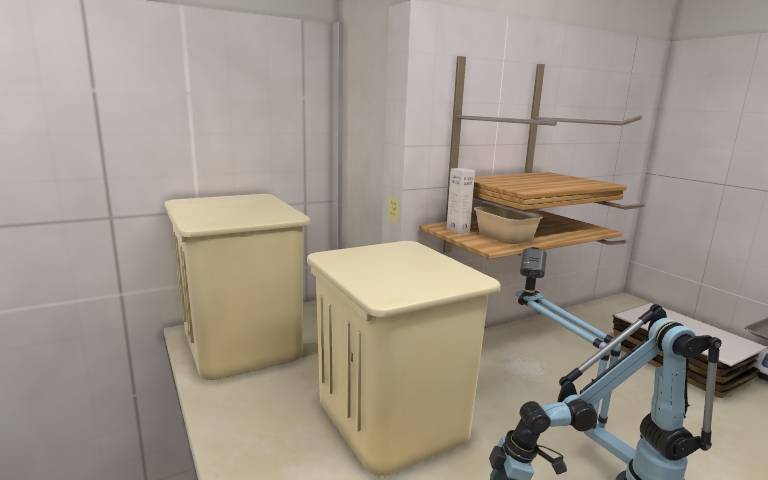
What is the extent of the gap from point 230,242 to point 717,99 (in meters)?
2.056

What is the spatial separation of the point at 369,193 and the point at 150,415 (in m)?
1.321

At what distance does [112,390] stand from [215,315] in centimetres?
75.9

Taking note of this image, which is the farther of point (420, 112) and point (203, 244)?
point (420, 112)

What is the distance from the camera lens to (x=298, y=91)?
1.939 m

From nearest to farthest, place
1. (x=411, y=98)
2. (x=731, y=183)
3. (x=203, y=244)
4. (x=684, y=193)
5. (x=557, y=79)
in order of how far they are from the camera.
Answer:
(x=203, y=244) → (x=411, y=98) → (x=557, y=79) → (x=731, y=183) → (x=684, y=193)

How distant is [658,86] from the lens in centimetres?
216.7

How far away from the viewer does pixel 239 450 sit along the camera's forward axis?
125.9 cm

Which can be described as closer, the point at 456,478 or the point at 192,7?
the point at 456,478

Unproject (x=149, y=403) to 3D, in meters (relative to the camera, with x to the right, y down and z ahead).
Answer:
(-0.986, 0.688, 1.970)

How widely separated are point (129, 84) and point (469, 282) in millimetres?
1365

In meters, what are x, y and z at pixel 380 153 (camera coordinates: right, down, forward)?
(-0.013, -0.323, 1.749)

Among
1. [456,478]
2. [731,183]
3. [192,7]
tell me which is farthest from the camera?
[731,183]

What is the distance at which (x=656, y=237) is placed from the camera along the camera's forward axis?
2.281 metres

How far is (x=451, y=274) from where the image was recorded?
1.240 m

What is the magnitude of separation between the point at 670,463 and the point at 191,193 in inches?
68.41

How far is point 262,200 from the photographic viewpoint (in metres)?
1.830

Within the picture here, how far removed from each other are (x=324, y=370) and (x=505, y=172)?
3.368 feet

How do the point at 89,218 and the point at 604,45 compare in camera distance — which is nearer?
the point at 89,218

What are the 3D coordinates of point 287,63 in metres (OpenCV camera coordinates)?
(-0.389, -0.711, 1.888)

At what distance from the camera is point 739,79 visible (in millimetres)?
1911

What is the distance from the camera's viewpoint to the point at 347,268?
1.258m

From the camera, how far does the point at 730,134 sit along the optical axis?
1960 mm
